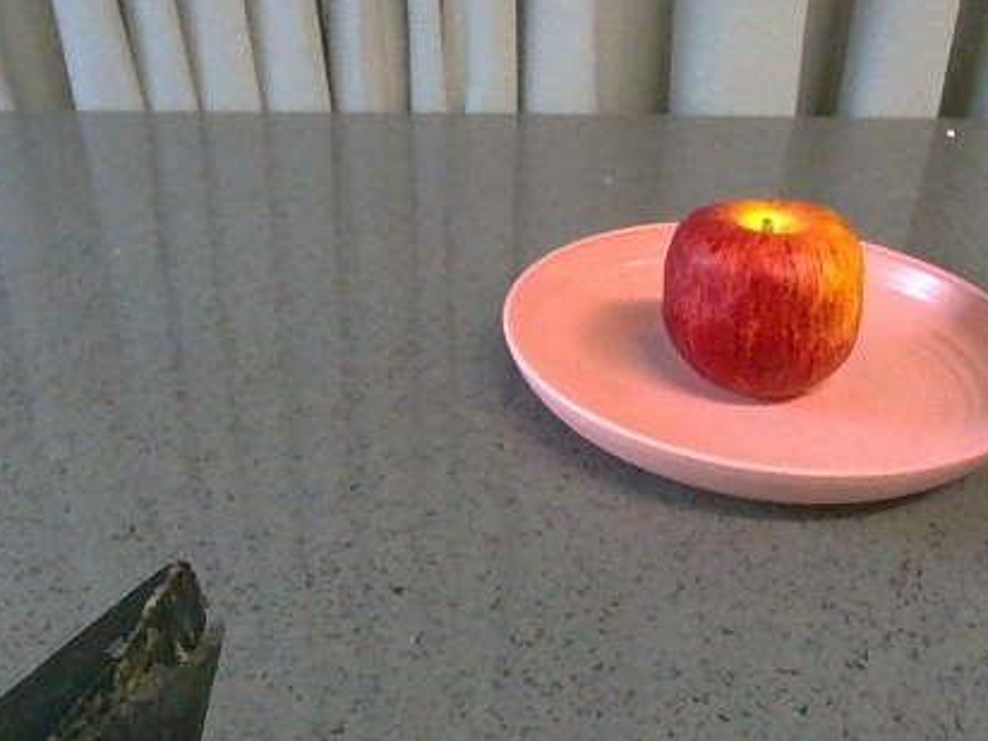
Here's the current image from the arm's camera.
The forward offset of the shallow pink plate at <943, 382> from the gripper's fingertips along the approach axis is 227 mm.
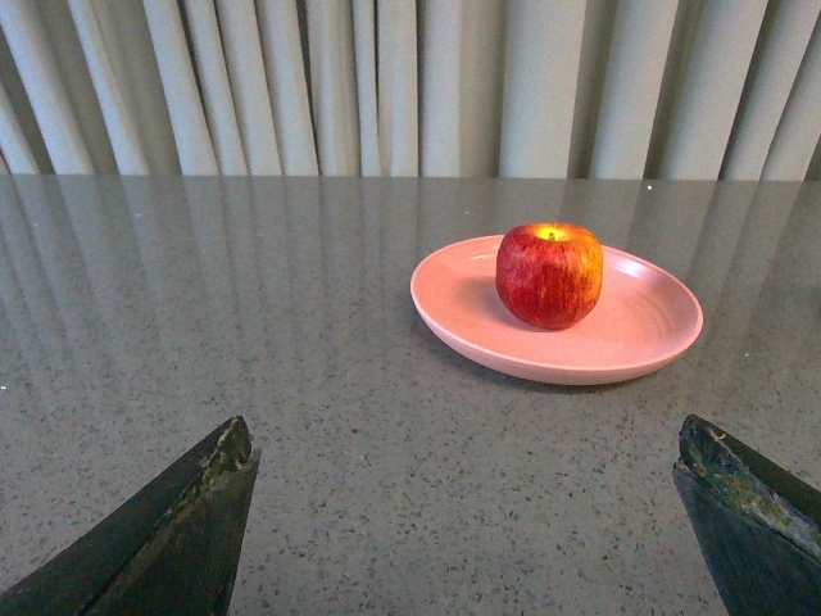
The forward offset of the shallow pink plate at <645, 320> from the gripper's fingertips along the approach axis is 227 mm.
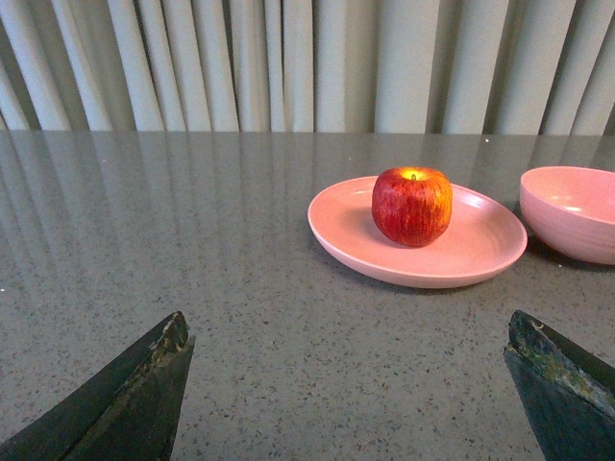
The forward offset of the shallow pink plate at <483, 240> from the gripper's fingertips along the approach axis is 227 mm.
